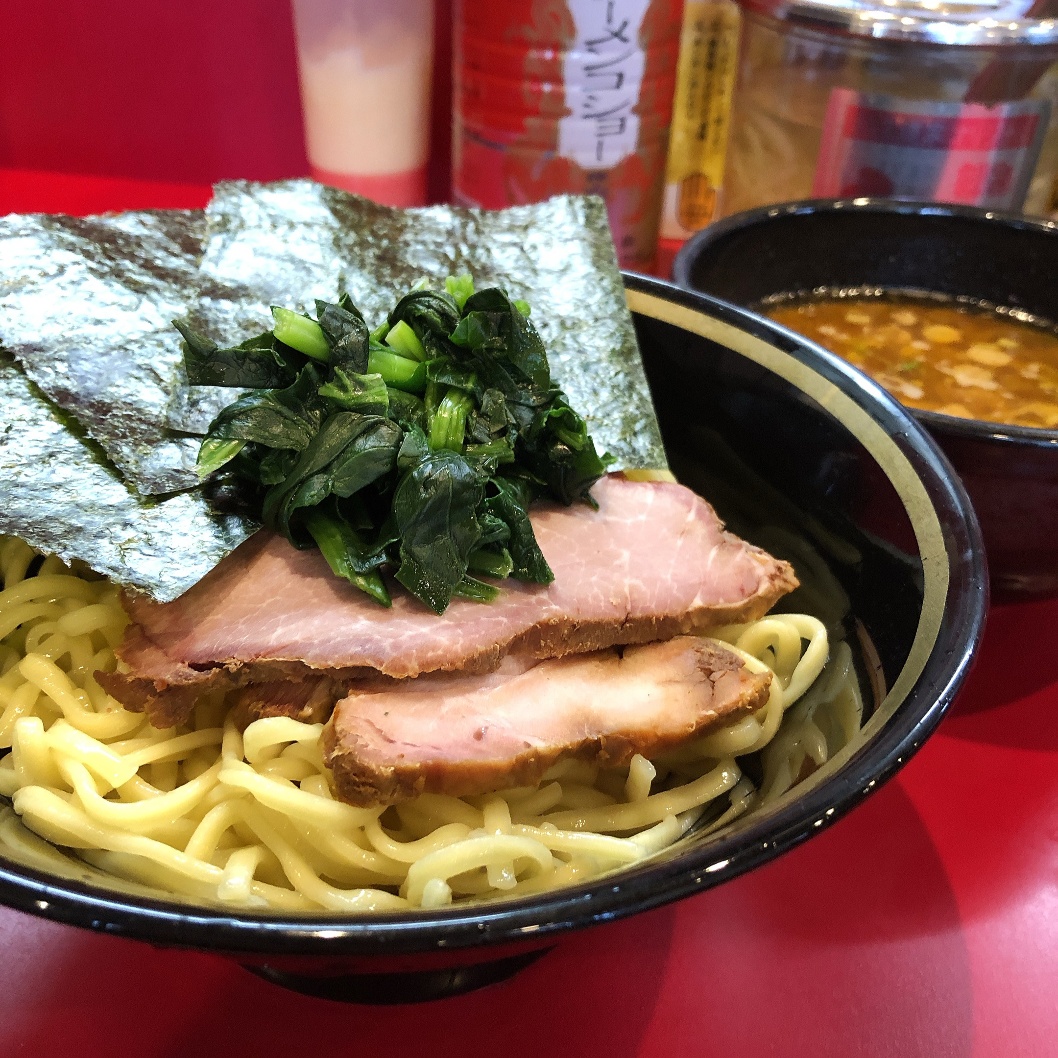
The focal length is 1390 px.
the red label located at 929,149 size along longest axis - 0.066 m
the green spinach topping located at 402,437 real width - 0.075 m
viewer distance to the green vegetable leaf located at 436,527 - 0.238 m
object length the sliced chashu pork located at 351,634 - 0.123 m
